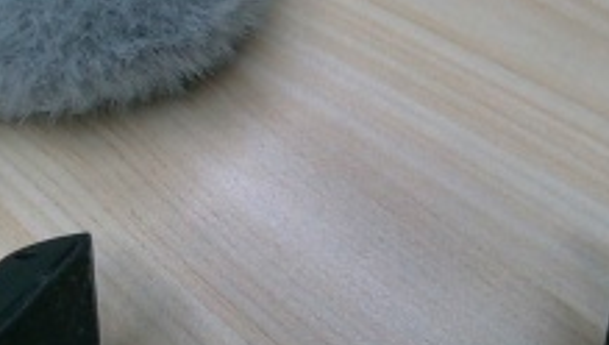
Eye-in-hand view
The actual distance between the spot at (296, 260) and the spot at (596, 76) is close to 7.9 cm.
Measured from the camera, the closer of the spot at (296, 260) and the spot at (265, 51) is the spot at (296, 260).
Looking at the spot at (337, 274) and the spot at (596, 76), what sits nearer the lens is the spot at (337, 274).
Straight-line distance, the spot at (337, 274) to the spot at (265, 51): 5.5 cm.
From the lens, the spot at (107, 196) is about 11.6 cm away.
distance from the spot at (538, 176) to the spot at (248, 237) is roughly 5.8 cm
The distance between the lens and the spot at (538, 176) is 12.1 cm.
